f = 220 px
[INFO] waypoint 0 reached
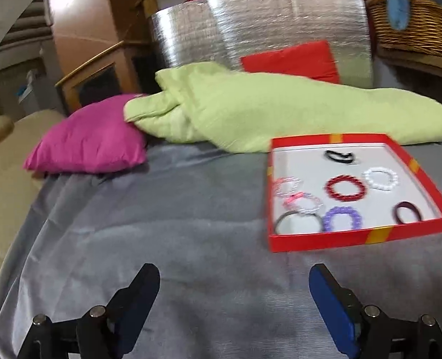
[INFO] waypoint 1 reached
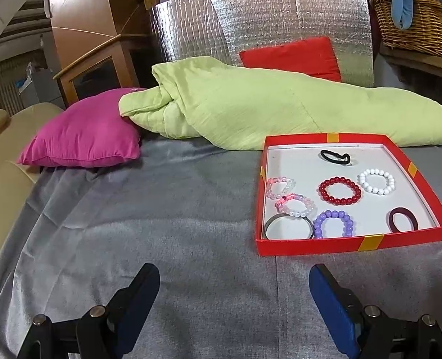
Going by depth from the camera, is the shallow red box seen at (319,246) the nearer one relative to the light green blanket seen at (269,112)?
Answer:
yes
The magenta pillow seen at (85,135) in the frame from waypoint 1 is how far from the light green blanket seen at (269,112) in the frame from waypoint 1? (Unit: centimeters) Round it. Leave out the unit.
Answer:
46
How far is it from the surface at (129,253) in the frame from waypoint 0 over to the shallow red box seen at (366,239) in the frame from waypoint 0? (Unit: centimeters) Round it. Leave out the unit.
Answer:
33
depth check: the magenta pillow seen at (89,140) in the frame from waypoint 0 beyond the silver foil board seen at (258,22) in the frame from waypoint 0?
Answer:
no
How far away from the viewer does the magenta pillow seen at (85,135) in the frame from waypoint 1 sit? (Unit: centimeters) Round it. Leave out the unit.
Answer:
50
